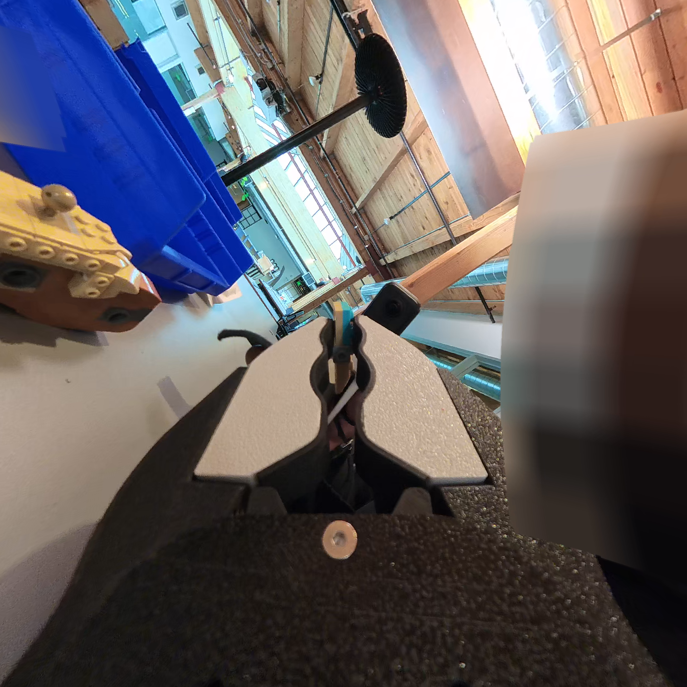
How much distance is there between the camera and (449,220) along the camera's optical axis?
394.1 cm

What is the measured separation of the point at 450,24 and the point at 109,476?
9.318 ft

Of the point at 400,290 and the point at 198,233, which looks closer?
the point at 400,290

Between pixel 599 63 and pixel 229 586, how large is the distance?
3.016 meters

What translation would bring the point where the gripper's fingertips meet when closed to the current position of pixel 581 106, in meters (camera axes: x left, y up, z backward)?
(-1.191, 1.174, -1.300)

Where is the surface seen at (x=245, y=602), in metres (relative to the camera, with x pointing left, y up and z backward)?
(0.014, -0.038, -0.042)

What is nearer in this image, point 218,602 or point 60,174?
point 218,602

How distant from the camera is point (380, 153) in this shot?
447.4 cm

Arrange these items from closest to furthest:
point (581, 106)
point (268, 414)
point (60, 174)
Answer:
point (268, 414)
point (60, 174)
point (581, 106)

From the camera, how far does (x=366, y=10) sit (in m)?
3.006

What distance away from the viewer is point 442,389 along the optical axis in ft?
0.282

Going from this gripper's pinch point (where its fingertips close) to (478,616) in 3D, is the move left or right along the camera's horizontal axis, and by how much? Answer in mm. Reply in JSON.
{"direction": "right", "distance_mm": 20}

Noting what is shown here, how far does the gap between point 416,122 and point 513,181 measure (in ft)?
5.431

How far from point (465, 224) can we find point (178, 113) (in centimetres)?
341.9

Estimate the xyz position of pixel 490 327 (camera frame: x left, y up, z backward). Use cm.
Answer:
(-182.2, 19.7, -357.5)

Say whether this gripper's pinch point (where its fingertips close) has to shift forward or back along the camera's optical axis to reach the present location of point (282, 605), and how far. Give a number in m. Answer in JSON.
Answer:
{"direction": "back", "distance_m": 0.101}

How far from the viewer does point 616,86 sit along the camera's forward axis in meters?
1.838

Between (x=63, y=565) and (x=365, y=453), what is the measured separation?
0.114 m

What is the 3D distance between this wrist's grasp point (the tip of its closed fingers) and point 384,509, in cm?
22.4

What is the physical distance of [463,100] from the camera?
1.931m

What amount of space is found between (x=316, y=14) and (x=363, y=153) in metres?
1.716

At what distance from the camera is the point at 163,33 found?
192.20 inches

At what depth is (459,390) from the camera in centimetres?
8.6

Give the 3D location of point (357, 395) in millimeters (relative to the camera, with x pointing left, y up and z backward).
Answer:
(-11, -38, -210)

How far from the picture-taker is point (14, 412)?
0.111m

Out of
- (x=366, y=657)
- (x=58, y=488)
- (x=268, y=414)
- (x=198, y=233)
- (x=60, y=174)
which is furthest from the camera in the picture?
(x=198, y=233)
